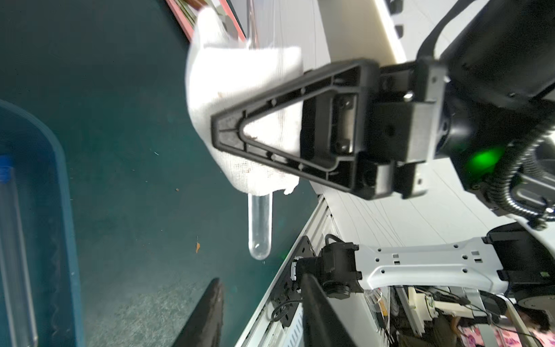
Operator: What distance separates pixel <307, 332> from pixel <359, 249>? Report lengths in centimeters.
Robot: ~39.4 cm
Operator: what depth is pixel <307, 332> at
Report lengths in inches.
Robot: ~3.6 in
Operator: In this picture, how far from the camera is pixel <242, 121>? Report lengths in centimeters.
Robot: ~9.9 cm
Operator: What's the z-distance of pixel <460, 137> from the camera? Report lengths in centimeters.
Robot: ~16.6 cm
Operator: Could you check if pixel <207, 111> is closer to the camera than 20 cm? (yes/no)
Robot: Yes
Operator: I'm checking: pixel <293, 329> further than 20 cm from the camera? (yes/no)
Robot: Yes
